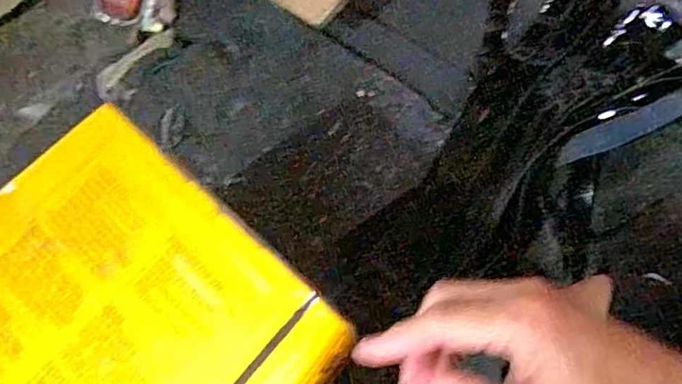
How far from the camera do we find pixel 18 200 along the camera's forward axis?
380 millimetres

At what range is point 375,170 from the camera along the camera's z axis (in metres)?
0.596

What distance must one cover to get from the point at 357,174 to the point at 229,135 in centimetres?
15.7

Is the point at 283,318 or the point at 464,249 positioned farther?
the point at 464,249

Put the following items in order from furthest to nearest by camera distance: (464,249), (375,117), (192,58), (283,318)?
(192,58) → (375,117) → (464,249) → (283,318)

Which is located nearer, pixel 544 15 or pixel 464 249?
pixel 464 249

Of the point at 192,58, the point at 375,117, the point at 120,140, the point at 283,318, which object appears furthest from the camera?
the point at 192,58

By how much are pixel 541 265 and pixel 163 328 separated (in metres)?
0.377

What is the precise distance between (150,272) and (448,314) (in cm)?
19.3

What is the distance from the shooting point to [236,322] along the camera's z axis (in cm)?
34.0

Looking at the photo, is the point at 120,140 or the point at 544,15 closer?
the point at 120,140

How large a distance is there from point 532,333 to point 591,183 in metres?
0.383

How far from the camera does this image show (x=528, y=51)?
0.647m

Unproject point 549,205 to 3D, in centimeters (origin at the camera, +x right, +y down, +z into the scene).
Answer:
(22.5, 1.5, 57.6)

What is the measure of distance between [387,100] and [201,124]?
216 millimetres

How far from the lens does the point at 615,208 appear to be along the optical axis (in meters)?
0.569

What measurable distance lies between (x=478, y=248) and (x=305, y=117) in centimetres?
24.4

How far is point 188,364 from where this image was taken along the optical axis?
33.8cm

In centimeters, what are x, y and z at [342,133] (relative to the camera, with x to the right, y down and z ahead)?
(0.3, -6.7, 61.9)

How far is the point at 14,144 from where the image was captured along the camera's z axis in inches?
27.82

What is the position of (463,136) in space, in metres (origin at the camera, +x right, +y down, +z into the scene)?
(0.140, -0.063, 0.608)

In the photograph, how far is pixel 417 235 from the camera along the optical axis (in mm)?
565

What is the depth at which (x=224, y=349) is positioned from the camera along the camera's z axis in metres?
0.336
